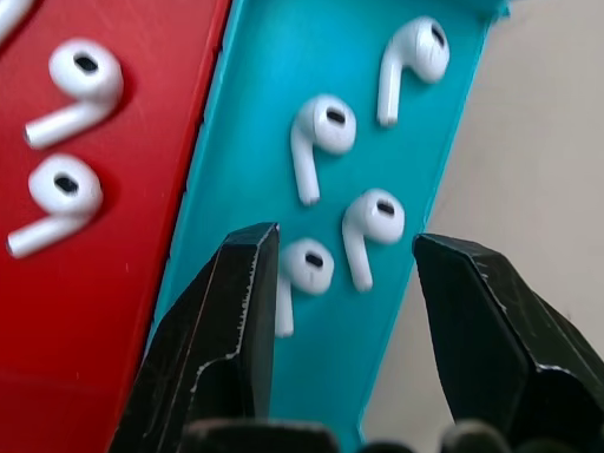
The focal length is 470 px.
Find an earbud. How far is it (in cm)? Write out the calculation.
Pixel: (84, 69)
Edge pixels: (63, 139), (97, 44)
Apparent span = sqrt((97 - 63)^2 + (139 - 44)^2) = 101 px
Real span: about 2.6 cm
Depth = focal length * real span / apparent span = 470 * 2.6 / 101 = 12.1 cm
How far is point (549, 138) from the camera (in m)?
0.15
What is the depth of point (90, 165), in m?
0.12
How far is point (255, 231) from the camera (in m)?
0.11
